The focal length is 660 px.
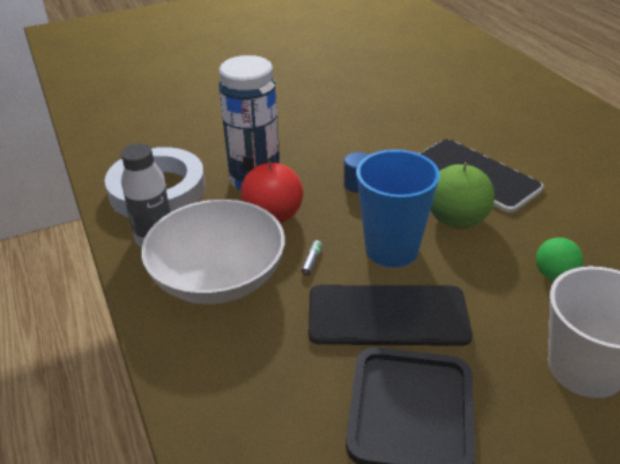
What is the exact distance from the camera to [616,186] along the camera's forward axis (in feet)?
2.50

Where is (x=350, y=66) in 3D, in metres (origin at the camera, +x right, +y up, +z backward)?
(0.063, 0.257, -1.014)

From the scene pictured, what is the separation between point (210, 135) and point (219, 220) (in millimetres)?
214

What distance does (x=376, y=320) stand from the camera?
59.8cm

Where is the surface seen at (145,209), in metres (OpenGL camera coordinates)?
(-0.165, 0.022, -0.659)

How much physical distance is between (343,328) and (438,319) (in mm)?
86

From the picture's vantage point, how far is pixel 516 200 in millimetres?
731

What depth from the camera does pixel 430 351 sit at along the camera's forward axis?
580mm

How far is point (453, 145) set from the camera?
821mm

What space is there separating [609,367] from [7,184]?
158.7cm

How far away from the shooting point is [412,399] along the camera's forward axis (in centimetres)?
53.8

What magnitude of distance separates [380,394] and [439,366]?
0.06 metres

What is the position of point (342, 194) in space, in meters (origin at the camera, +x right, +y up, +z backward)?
(0.037, 0.043, -0.759)

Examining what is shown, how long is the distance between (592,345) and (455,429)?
12.1 centimetres

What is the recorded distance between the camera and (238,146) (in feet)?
2.36

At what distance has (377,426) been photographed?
1.704 feet

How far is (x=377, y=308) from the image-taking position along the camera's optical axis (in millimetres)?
609

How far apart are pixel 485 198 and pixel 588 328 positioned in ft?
0.54
